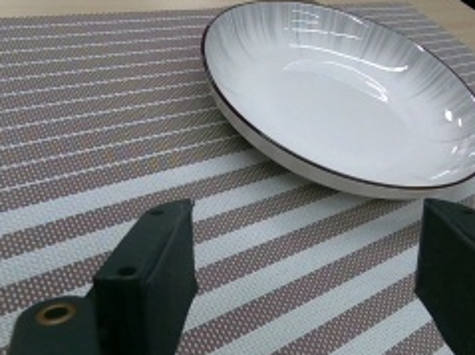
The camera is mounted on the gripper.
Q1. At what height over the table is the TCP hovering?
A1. approx. 7.5 centimetres

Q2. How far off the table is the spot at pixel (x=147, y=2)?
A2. approx. 0.0 centimetres

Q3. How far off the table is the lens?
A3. approx. 15.7 centimetres

